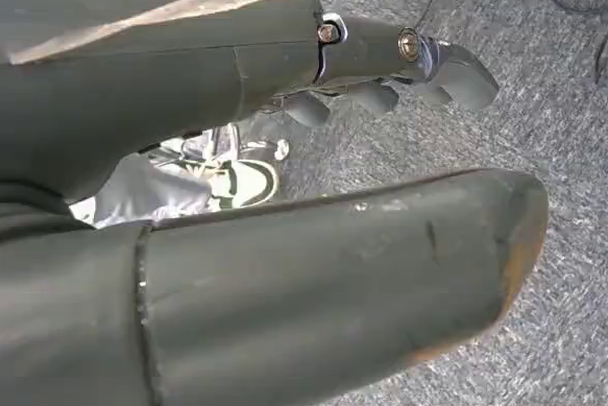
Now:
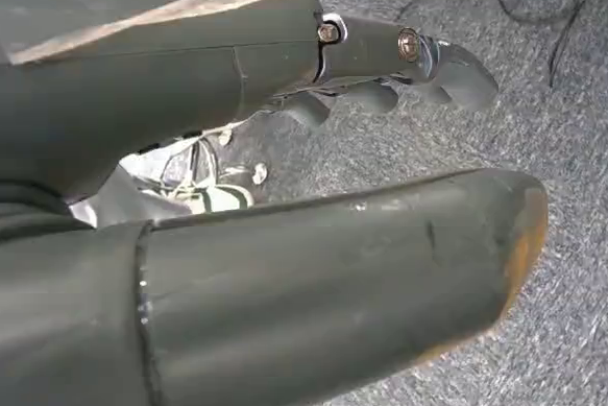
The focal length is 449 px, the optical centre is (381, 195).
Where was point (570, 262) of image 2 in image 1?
[602, 269]
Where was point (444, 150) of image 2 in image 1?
[476, 141]
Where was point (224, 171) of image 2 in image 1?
[246, 146]
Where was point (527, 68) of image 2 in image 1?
[571, 60]
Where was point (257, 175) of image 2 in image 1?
[278, 151]
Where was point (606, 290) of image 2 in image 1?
out of view
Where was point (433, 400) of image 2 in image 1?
[447, 394]
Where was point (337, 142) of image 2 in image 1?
[363, 123]
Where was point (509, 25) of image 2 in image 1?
[554, 12]
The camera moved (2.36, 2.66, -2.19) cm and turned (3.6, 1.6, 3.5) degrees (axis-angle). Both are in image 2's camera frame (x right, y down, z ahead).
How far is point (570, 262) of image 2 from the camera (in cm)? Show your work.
Same point in image 1: (602, 269)
Lens distortion: small
Without the rotation = (602, 269) rotated by (-3.6, -1.6, -3.5) degrees = (594, 284)
Shift in x = 594 - 570 = 24 px
Pixels from centre = 594 - 381 = 213 px
Depth = (focal length * move right - pixels from centre * move ahead) / shift = (449 * 2.36 - 213 * (-2.19)) / 24 = (1059.64 - (-466.47)) / 24 = 1526.11 / 24 = 63.6 cm
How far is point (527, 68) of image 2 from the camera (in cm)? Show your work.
Same point in image 1: (571, 60)
Lens distortion: small
Without the rotation = (571, 60) rotated by (-3.6, -1.6, -3.5) degrees = (546, 81)
Shift in x = 546 - 527 = 19 px
Pixels from centre = 546 - 381 = 165 px
Depth = (focal length * move right - pixels from centre * move ahead) / shift = (449 * 2.36 - 165 * (-2.19)) / 19 = (1059.64 - (-361.35)) / 19 = 1420.99 / 19 = 74.8 cm
